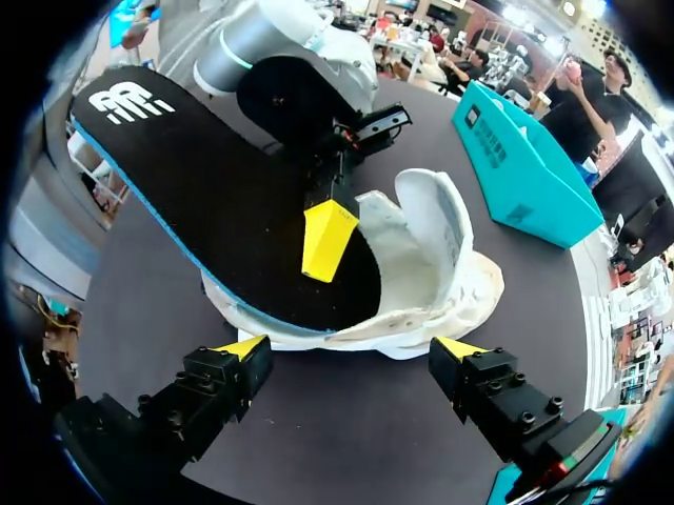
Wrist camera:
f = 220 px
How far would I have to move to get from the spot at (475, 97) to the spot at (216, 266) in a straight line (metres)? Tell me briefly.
I'd say 0.578 metres.
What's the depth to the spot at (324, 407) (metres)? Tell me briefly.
0.176 metres.
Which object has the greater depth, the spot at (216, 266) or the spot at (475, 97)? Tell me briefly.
The spot at (475, 97) is further away.
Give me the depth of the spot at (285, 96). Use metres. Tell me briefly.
That's 0.113 metres.
